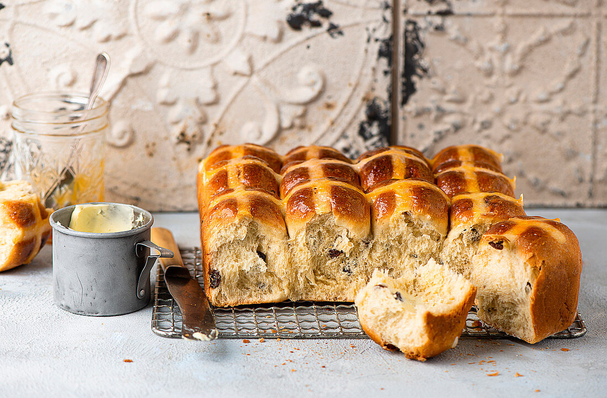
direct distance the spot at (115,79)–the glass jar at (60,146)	9.3 cm
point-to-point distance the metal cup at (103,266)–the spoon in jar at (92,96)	21.9 cm
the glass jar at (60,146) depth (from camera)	78.0 cm
